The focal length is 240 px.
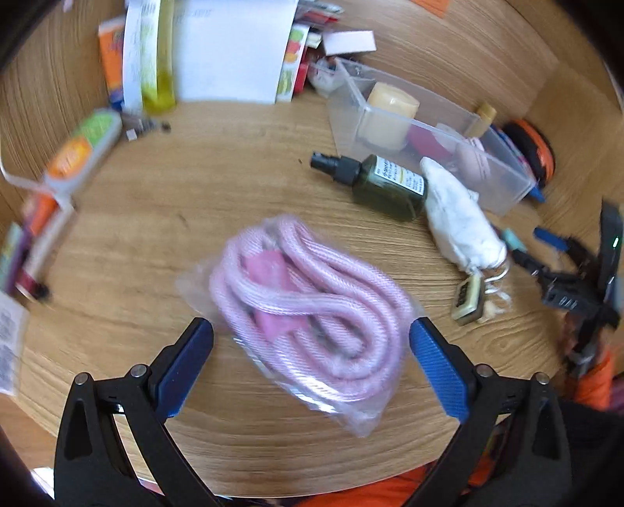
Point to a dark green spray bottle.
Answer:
(382, 183)

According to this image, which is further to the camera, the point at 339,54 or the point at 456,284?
the point at 339,54

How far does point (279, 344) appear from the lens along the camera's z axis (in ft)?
0.346

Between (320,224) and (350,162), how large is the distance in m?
0.054

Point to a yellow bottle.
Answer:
[158,58]

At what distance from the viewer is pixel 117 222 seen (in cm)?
13.2

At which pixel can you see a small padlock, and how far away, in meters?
[468,298], 0.145 meters

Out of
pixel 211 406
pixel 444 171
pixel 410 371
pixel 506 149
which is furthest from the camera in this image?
pixel 506 149

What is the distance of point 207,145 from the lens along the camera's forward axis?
19.1 cm

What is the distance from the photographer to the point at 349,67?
0.234 metres

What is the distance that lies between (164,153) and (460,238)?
25.9 cm

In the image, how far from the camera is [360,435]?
0.104 metres

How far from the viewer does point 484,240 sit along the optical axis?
0.146 meters

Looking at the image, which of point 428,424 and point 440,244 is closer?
point 428,424

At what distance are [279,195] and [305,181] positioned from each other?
0.095 feet

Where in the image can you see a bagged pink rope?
[312, 304]

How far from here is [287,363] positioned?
10.3 centimetres

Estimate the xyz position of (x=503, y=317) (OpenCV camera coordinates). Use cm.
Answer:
(18.7, 6.3, 17.4)

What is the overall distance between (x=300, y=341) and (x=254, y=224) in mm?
86

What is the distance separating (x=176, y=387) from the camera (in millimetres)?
65

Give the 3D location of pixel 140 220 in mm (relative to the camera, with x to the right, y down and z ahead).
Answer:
(-122, -23, 138)
